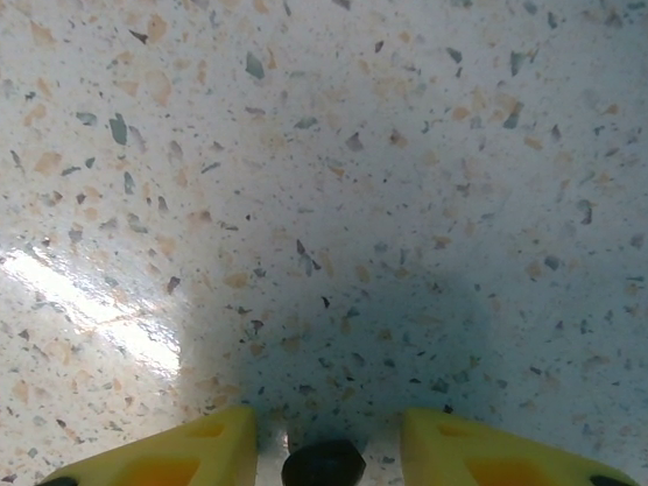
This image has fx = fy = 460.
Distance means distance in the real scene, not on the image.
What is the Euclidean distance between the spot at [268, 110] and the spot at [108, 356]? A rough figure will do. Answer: Close to 0.06 m.
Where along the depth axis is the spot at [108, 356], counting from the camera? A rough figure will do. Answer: Estimated at 0.09 m.
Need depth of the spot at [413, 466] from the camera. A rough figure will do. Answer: Its depth is about 0.08 m.
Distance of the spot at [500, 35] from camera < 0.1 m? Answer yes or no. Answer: Yes
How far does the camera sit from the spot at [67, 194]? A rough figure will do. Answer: Depth: 0.08 m.
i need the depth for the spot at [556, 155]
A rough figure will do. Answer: Roughly 0.08 m.
